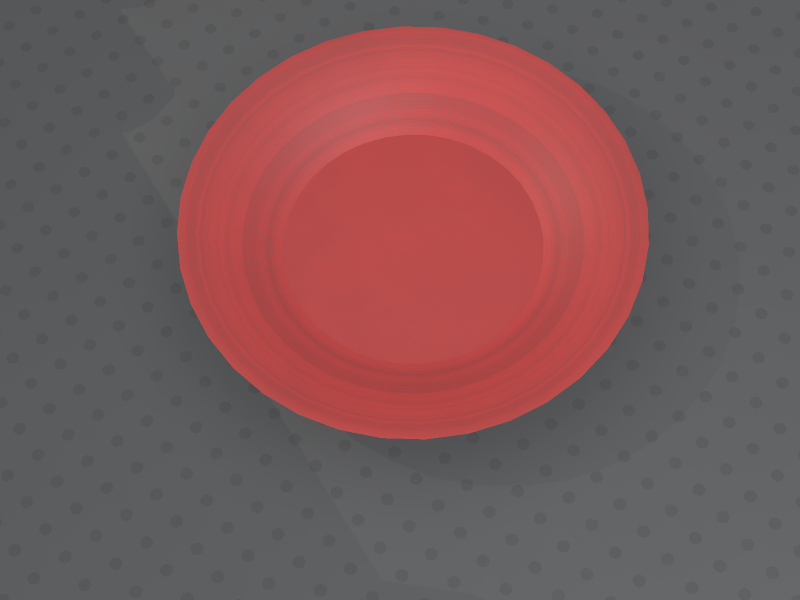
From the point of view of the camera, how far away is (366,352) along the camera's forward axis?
690 mm

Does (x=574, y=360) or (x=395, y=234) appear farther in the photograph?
(x=395, y=234)

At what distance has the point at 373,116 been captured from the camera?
2.405 feet

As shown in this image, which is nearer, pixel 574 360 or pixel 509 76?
pixel 574 360

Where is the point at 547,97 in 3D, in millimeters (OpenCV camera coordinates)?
(58, -80, 722)

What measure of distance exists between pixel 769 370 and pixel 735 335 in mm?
19

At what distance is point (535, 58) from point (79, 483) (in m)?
0.24

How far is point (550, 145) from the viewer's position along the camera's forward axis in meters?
0.72

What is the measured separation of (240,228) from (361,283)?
0.05 m

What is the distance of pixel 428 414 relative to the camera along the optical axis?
0.66 metres

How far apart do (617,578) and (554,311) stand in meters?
0.10

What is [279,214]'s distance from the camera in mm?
716

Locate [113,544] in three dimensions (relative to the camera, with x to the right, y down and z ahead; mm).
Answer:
(-104, 89, 662)

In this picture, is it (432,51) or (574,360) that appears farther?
(432,51)

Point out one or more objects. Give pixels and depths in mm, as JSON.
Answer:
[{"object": "plate", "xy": [413, 232], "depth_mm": 713}]

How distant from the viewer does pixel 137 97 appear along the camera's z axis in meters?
0.75

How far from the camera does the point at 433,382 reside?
0.68 m

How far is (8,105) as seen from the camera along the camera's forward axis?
748 mm
